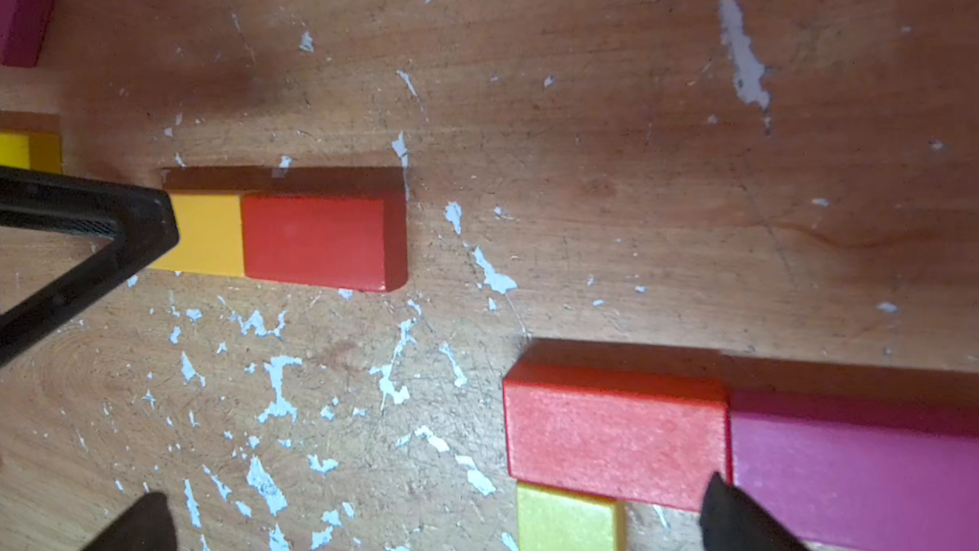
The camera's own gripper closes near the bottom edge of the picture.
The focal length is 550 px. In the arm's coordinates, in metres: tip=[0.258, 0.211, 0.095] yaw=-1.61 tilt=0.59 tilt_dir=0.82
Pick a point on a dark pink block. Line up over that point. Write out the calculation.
Dark pink block: pixel (912, 481)
Spot straight below the gripper: (554, 376)
Error right in the image ≈ 0.081 m
Error up in the image ≈ -0.008 m
Image right, in the arm's axes = (cos(yaw), sin(yaw)) = (cos(-1.61), sin(-1.61)) = (-0.039, -0.999)
Image up, in the arm's axes = (-sin(yaw), cos(yaw)) = (0.999, -0.039)
Move = error right × image right + error up × image up = 0.081 × (-0.039, -0.999) + (-0.008) × (0.999, -0.039) = (-0.011, -0.081) m
Target = tip + move = (0.258, 0.211) + (-0.011, -0.081) = (0.247, 0.130) m
Distance to move = √((-0.011)² + (-0.081)²) = 0.082 m
Lined up before moving (within 0.02 m)? 0.082 ≥ 0.02, so no
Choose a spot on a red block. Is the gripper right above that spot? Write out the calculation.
Red block: pixel (612, 434)
Spot straight below the gripper: (554, 376)
Error right in the image ≈ 0.017 m
Error up in the image ≈ -0.011 m
Image right, in the arm's axes = (cos(yaw), sin(yaw)) = (cos(-1.61), sin(-1.61)) = (-0.039, -0.999)
Image up, in the arm's axes = (-sin(yaw), cos(yaw)) = (0.999, -0.039)
Move = error right × image right + error up × image up = 0.017 × (-0.039, -0.999) + (-0.011) × (0.999, -0.039) = (-0.012, -0.017) m
Target = tip + move = (0.258, 0.211) + (-0.012, -0.017) = (0.246, 0.194) m
Distance to move = √((-0.012)² + (-0.017)²) = 0.021 m
Lined up (within 0.02 m)? 0.021 ≥ 0.02, so no
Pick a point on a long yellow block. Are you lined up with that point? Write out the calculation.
Long yellow block: pixel (568, 526)
Spot straight below the gripper: (554, 376)
Error right in the image ≈ 0.006 m
Error up in the image ≈ -0.041 m
Image right, in the arm's axes = (cos(yaw), sin(yaw)) = (cos(-1.61), sin(-1.61)) = (-0.039, -0.999)
Image up, in the arm's axes = (-sin(yaw), cos(yaw)) = (0.999, -0.039)
Move = error right × image right + error up × image up = 0.006 × (-0.039, -0.999) + (-0.041) × (0.999, -0.039) = (-0.041, -0.004) m
Target = tip + move = (0.258, 0.211) + (-0.041, -0.004) = (0.217, 0.207) m
Distance to move = √((-0.041)² + (-0.004)²) = 0.041 m
Lined up (within 0.02 m)? 0.041 ≥ 0.02, so no
